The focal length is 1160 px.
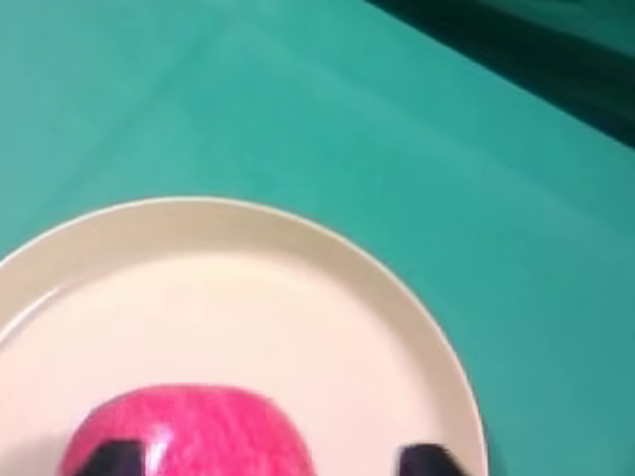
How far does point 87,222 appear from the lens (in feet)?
1.118

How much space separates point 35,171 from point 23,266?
0.154 feet

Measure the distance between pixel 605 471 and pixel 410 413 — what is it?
2.49 inches

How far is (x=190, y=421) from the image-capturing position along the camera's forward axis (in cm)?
26.3

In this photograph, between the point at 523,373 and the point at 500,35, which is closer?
the point at 523,373

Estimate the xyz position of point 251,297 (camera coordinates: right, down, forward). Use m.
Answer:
(-0.020, 0.018, 0.354)

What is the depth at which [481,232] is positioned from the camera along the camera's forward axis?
0.389 metres

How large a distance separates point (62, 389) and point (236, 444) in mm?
87

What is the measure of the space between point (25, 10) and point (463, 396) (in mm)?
196

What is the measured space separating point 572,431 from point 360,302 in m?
0.076

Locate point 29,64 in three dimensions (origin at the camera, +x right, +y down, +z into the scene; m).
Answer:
(-0.096, -0.058, 0.386)

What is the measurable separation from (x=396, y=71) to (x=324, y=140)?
0.135 feet

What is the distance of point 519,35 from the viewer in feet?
1.399

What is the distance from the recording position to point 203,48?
1.320 feet

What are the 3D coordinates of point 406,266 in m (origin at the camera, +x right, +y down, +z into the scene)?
(0.029, 0.009, 0.377)

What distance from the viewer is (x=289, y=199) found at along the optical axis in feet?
1.247

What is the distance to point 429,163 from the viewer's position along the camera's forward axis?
0.398 metres

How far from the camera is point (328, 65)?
0.409m

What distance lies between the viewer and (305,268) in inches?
14.14

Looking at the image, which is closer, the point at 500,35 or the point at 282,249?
the point at 282,249
